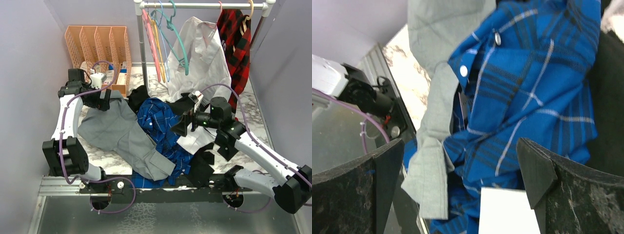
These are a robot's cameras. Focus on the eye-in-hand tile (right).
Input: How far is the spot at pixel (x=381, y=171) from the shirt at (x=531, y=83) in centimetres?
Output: 16.4cm
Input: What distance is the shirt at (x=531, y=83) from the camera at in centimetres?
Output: 20.2cm
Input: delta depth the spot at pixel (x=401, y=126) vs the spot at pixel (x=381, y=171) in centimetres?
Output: 37.6cm
